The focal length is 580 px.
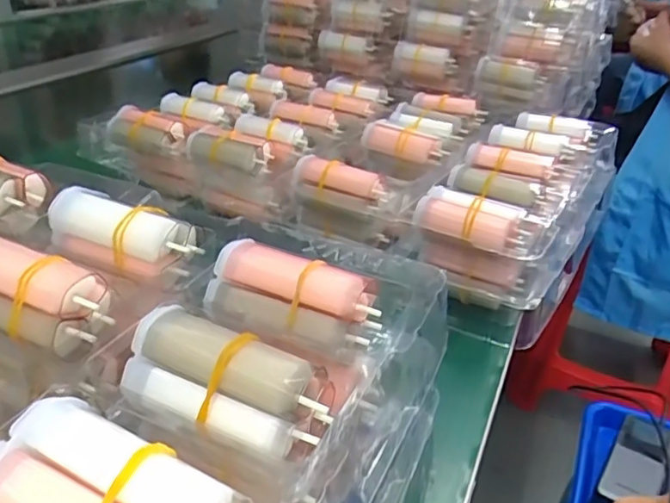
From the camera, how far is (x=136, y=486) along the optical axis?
145 mm

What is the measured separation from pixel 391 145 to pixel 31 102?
3.613 ft

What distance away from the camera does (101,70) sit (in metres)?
1.444

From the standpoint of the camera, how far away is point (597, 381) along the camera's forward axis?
1.198m

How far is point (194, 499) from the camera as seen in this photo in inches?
5.83

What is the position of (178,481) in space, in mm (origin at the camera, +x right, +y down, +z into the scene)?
(-40, 59, 149)

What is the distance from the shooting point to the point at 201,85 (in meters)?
0.557

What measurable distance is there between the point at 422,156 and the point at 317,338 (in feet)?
0.899

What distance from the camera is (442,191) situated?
14.48 inches

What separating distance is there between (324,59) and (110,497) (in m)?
0.603

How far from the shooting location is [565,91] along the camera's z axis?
0.670 metres

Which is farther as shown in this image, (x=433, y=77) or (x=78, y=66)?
(x=78, y=66)

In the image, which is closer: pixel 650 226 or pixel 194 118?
pixel 194 118

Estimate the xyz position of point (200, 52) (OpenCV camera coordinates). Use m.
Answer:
(-0.412, -0.612, 1.781)

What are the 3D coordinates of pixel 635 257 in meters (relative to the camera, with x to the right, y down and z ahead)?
(0.548, 0.012, 1.056)

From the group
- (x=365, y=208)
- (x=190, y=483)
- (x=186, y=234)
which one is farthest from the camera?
(x=365, y=208)

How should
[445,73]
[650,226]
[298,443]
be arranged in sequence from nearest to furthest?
[298,443]
[445,73]
[650,226]

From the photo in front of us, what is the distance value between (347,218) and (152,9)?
127.7 cm

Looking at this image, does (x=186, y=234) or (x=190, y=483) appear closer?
(x=190, y=483)

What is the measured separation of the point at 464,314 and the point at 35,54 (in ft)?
4.156

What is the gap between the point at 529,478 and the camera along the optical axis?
1.147 metres

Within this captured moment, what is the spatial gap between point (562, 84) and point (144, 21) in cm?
116.5

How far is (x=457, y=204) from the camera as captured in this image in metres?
0.361
